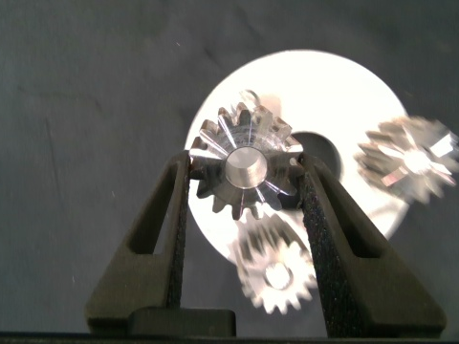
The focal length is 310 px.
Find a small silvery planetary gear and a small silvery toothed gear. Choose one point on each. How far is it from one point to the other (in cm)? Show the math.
Small silvery planetary gear: pixel (406, 161), depth ~ 15.2 cm
Small silvery toothed gear: pixel (273, 254), depth ~ 16.6 cm
Gap in the image plane ~ 8.0 cm
Depth gap = 16.6 - 15.2 = 1.4 cm
Distance = sqrt(gap in the image plane**2 + depth gap**2) = sqrt(8.0**2 + 1.4**2) = 8.1 cm
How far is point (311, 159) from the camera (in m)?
0.113
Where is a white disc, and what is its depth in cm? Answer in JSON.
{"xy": [317, 90], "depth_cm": 17.6}
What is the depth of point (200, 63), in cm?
17.7
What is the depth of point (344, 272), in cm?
7.4
